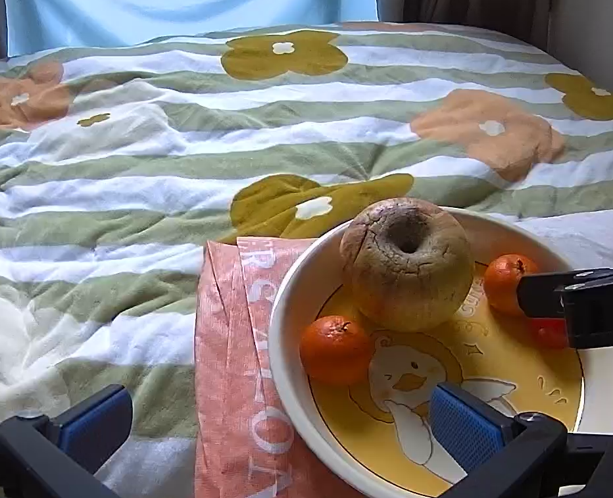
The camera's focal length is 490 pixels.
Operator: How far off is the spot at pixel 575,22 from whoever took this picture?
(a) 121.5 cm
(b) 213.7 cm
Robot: a
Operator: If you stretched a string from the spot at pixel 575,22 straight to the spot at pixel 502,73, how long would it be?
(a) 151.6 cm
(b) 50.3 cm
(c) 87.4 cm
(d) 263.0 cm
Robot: b
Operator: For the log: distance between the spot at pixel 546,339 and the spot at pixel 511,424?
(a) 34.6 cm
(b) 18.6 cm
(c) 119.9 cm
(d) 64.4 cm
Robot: b
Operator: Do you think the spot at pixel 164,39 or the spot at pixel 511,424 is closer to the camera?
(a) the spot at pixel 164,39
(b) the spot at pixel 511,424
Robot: b
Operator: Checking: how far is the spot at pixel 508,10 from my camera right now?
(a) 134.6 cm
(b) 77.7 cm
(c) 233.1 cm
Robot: a
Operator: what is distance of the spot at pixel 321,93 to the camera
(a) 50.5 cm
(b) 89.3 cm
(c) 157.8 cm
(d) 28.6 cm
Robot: b
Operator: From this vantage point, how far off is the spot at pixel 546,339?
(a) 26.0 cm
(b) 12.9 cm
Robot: a
